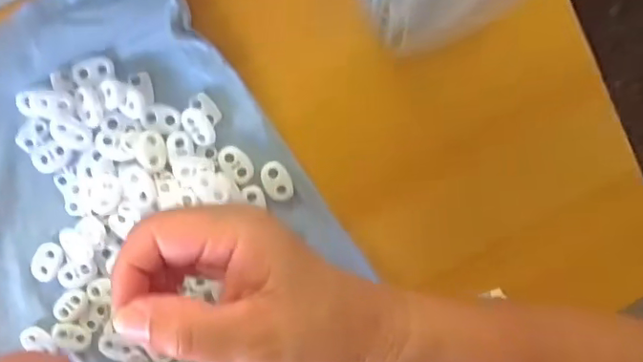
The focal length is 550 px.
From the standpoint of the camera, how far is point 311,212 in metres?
0.310

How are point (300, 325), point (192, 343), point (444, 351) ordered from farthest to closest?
point (444, 351)
point (300, 325)
point (192, 343)

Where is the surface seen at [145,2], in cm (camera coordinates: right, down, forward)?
(-9.0, -9.1, 27.4)

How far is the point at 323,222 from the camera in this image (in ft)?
1.024

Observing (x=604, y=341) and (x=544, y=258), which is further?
(x=544, y=258)

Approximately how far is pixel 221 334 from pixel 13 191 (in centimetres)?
16.5

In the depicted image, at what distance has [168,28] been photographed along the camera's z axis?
276 mm

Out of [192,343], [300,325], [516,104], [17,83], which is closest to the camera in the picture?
[192,343]

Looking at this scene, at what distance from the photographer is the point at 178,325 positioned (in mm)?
189

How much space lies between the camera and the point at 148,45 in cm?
27.9

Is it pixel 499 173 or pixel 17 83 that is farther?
pixel 499 173

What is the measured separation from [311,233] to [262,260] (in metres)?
0.102

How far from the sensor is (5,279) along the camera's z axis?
28.1cm

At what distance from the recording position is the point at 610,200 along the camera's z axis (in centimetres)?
34.3

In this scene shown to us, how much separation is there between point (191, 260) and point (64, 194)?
0.392 ft

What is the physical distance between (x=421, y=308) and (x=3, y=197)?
0.225m

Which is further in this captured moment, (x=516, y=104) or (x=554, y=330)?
(x=516, y=104)

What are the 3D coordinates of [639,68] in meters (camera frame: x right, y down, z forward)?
(0.482, -0.172, 0.970)

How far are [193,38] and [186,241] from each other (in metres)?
0.125

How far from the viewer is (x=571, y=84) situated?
1.091 feet

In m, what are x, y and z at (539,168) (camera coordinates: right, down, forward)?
(0.121, -0.006, 0.342)

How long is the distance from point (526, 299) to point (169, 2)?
0.848 ft

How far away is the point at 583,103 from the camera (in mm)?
335
